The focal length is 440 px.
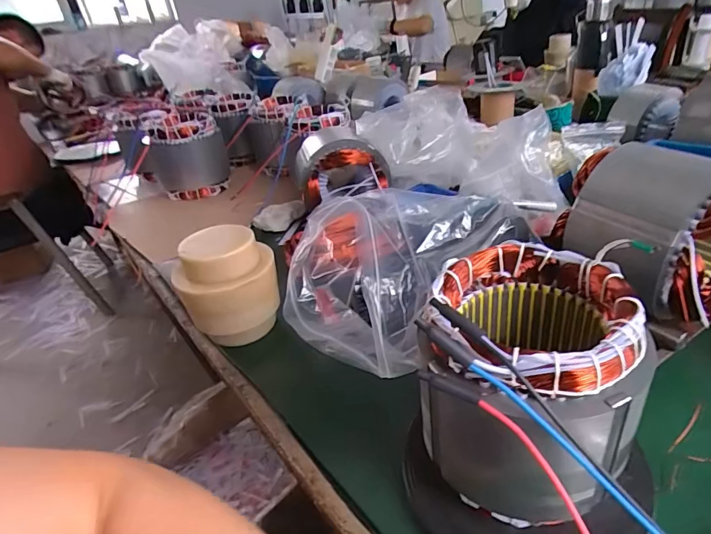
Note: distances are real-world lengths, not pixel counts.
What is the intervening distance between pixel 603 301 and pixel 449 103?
53.3cm

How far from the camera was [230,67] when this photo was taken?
1809 millimetres

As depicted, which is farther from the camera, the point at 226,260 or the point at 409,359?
the point at 226,260

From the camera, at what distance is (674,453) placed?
341 millimetres

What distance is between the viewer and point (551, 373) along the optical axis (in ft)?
0.77

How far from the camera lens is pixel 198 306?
0.51 m

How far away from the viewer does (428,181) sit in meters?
0.82

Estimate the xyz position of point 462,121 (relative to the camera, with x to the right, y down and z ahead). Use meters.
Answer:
(0.177, -0.239, 0.708)

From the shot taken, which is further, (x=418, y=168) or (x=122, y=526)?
(x=418, y=168)

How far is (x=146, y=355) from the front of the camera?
1.86 m

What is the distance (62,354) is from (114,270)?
2.148 ft

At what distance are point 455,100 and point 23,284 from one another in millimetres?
2579

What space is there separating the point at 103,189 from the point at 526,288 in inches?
46.31

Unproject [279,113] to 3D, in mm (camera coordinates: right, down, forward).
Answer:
(-171, -352, 1034)

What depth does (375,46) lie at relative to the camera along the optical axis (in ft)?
6.66

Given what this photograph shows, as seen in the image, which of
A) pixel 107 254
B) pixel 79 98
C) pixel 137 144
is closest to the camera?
pixel 137 144

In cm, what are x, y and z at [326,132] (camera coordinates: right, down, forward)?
(-5.1, -25.3, 83.5)

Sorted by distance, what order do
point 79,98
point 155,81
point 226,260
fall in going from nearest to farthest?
1. point 226,260
2. point 79,98
3. point 155,81

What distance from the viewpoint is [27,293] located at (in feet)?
7.93

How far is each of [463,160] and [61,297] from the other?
2280 millimetres

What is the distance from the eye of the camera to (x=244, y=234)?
53.8 centimetres

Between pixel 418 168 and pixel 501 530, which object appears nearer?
pixel 501 530

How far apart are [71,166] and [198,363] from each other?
0.80 m
